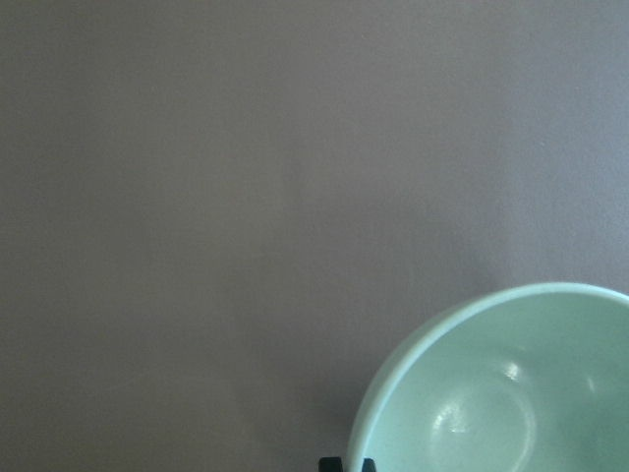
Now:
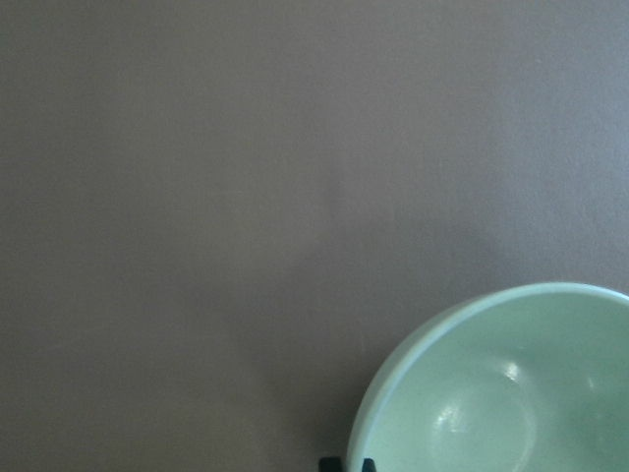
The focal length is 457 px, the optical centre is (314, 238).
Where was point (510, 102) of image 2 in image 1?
[517, 182]
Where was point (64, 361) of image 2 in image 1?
[123, 405]
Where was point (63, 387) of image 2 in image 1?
[122, 429]
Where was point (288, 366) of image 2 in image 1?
[320, 412]
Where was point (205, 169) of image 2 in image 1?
[253, 237]
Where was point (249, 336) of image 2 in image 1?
[286, 385]
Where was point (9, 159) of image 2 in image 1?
[82, 225]
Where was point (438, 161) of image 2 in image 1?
[454, 233]
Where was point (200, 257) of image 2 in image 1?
[245, 314]
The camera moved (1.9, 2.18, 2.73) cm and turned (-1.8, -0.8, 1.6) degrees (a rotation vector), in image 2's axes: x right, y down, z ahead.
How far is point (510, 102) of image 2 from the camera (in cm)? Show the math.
In image 1: (517, 182)
Lens distortion: small
Corrected for the turn = (517, 182) rotated by (1.8, 0.8, -1.6) degrees = (524, 161)
Parallax in y = 161 - 102 = 59 px
Pixels from centre = 161 - 238 = -77 px
Depth = (focal length × move down - pixels from centre × move ahead) / parallax = (457 × 2.18 - (-77) × 2.73) / 59 = (996.26 - (-210.21)) / 59 = 1206.47 / 59 = 20.4 cm
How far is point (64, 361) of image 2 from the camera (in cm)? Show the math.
In image 1: (123, 405)
Lens distortion: small
Corrected for the turn = (123, 405) rotated by (1.8, 0.8, -1.6) degrees = (137, 393)
Parallax in x = 137 - 64 = 73 px
Pixels from centre = 137 - 314 = -177 px
Depth = (focal length × move right - pixels from centre × move ahead) / parallax = (457 × 1.9 - (-177) × 2.73) / 73 = (868.3 - (-483.21)) / 73 = 1351.51 / 73 = 18.5 cm
